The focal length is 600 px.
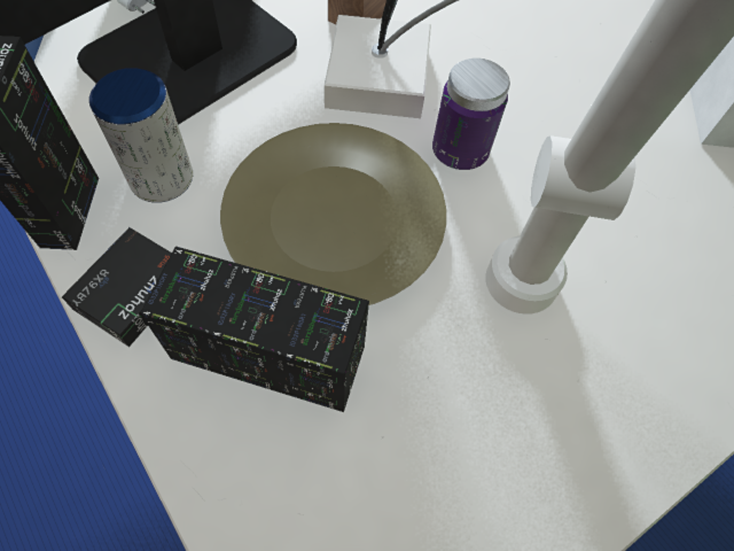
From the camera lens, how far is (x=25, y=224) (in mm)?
538

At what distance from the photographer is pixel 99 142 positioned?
64.1 cm

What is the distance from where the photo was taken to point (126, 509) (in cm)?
117.1

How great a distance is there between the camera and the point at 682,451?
50.9cm

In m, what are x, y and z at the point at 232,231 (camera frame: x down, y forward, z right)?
(-0.043, 0.575, -0.130)

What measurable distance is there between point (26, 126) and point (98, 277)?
5.43 inches

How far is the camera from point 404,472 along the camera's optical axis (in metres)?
0.490

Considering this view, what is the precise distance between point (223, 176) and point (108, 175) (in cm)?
12.0

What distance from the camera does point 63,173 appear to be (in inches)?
21.34

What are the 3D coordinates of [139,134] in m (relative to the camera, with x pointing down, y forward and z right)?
(-0.123, 0.518, -0.199)

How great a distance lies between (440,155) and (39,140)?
0.379 meters

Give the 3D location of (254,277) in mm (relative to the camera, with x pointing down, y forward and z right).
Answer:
(1, 462, -87)

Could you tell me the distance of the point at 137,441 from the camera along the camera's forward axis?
492 millimetres

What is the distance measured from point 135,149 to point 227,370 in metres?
0.214

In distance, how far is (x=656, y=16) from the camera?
11.33 inches

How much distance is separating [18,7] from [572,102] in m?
0.576

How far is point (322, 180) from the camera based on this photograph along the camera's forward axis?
62.4 centimetres

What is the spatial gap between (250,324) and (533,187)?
236 mm
